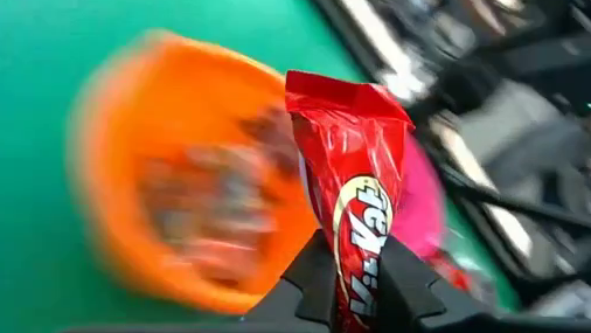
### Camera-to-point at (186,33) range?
Approx. 0.432 m.

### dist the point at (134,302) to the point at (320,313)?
Approx. 0.264 m.

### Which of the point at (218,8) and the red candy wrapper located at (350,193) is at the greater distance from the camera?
The point at (218,8).

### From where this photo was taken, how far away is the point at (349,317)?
Approx. 0.080 m.

